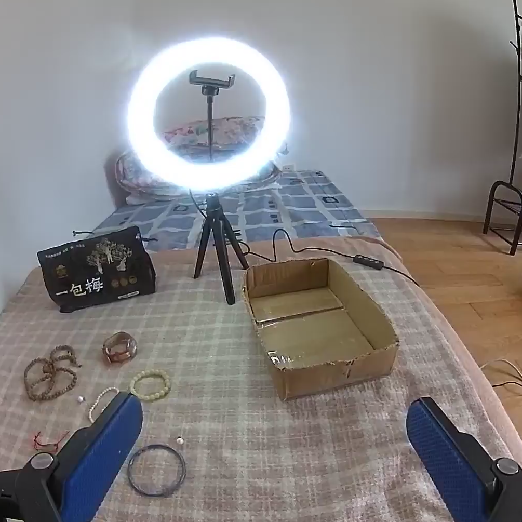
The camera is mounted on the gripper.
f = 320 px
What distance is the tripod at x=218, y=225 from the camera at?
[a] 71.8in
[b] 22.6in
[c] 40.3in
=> b
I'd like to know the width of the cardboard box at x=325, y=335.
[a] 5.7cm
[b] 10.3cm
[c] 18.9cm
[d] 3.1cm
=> c
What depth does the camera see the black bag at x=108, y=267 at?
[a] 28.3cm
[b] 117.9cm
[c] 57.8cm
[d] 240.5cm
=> c
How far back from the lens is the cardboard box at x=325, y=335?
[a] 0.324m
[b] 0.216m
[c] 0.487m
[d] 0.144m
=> c
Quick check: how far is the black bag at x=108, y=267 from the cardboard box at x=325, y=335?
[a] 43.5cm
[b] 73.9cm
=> a
